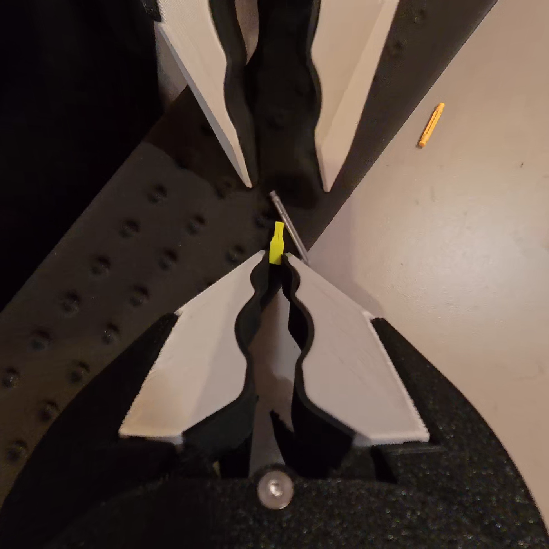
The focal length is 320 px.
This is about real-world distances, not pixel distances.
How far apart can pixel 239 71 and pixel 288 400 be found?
0.145 m

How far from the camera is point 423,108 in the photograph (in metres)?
0.177

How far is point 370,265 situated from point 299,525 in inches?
5.35

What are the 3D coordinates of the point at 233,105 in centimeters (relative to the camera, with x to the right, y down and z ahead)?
(-1.5, -6.4, 12.4)

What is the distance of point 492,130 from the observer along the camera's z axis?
174 mm

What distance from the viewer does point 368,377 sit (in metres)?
0.074

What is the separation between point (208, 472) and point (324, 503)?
2.1 cm

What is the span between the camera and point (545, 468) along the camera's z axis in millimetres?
148

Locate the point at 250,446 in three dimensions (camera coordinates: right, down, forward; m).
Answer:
(-0.012, 0.086, 0.154)

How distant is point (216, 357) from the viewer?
0.080 metres

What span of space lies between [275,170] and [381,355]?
0.348ft

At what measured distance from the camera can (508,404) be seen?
0.501 feet

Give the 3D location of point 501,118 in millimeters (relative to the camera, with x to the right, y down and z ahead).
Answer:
(124, -84, 174)

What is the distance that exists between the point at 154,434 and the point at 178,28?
0.123 metres

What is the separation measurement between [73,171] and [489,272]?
9.86 inches

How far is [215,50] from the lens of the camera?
109 millimetres

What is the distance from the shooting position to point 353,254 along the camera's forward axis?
0.549ft

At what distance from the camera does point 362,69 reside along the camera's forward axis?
0.103m
